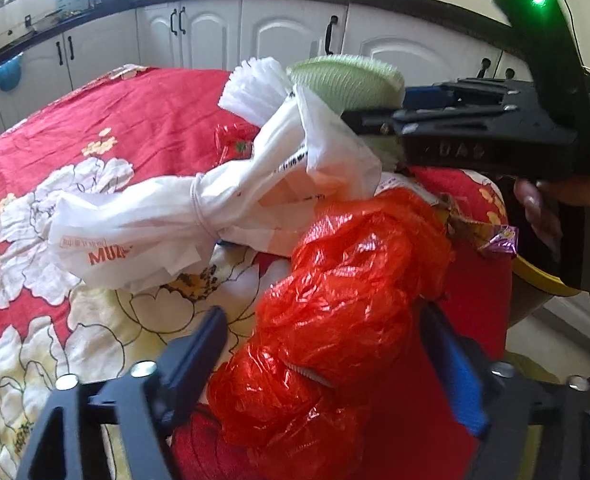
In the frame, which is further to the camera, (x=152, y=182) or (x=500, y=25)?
(x=500, y=25)

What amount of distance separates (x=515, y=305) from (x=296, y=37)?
0.846 meters

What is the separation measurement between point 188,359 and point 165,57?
149.4 centimetres

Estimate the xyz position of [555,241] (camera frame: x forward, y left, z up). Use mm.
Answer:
(135, -167, -2)

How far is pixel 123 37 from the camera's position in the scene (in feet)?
3.494

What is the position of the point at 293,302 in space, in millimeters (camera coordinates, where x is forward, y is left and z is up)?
(85, 0, -18)

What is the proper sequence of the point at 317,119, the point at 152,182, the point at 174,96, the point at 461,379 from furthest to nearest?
the point at 174,96
the point at 152,182
the point at 317,119
the point at 461,379

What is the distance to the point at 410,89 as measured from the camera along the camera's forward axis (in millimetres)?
188

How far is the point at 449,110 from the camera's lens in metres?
0.117

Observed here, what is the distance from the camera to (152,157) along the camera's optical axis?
0.242 m

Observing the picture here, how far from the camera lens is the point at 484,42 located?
16.79 inches

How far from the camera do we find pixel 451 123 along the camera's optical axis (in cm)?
11.3

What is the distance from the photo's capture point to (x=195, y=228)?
13.6 centimetres

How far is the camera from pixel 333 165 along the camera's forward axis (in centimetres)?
11.3

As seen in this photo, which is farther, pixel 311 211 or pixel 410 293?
pixel 311 211

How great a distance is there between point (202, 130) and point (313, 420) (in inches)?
11.01

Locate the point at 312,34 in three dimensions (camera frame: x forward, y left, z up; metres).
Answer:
(0.676, -0.036, 0.573)

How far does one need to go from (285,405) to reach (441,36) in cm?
72.6

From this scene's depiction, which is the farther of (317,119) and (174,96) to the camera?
(174,96)

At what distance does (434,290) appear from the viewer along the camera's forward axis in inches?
4.01

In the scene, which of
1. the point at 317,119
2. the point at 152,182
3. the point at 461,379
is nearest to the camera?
the point at 461,379

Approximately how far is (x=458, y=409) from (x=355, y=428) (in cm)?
3.4

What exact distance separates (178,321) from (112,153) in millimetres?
205
